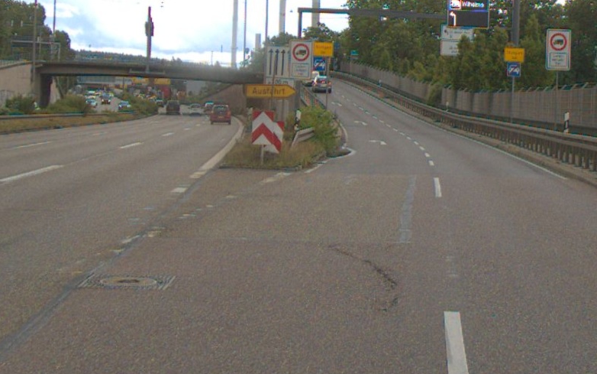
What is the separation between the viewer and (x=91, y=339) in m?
8.14

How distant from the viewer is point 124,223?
624 inches

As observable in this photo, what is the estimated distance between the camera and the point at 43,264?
11920mm

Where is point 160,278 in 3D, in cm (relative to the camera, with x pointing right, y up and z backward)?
(-116, -73, -1065)

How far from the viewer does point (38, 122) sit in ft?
227

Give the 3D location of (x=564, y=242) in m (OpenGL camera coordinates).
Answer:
(3.10, -0.62, -14.23)

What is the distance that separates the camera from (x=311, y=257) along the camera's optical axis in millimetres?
12470

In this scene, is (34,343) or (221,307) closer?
(34,343)

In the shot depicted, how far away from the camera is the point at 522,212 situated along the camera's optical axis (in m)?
18.5

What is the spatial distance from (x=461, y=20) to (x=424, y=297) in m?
61.2

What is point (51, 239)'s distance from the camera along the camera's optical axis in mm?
14128

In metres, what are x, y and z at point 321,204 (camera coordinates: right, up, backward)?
(0.36, -0.26, -19.47)

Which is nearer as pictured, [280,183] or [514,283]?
[514,283]

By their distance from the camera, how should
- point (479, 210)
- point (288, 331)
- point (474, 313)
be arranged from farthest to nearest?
point (479, 210) → point (474, 313) → point (288, 331)

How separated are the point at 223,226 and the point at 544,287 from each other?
5948mm

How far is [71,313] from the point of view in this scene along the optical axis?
9.17m

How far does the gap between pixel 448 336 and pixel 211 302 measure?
217cm

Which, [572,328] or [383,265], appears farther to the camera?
[383,265]

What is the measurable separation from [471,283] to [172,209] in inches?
326

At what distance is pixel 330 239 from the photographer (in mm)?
14203

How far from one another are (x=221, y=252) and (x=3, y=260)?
2.16m

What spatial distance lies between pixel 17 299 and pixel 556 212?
10.7 meters

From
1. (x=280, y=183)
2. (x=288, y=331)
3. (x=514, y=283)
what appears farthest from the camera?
(x=280, y=183)
